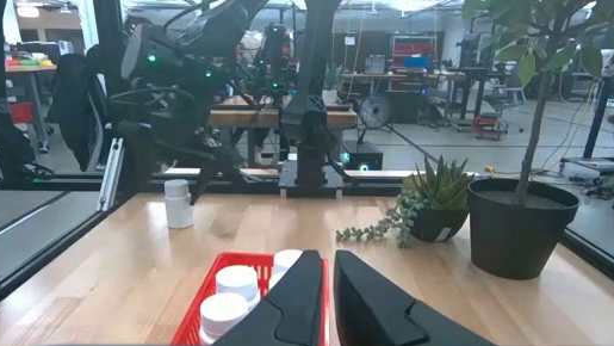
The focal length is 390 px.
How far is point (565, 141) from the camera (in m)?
3.885
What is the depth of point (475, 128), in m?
4.205
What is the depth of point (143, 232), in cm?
58.9
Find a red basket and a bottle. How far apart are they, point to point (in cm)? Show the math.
Red basket: pixel (237, 257), depth ≈ 40.3 cm
Bottle: pixel (179, 215), depth ≈ 59.2 cm
Offset in the image plane ≈ 12.2 cm
Depth offset = 59.2 - 40.3 = 18.9 cm
Total distance = sqrt(offset in the image plane^2 + depth offset^2) = sqrt(12.2^2 + 18.9^2) = 22.5 cm
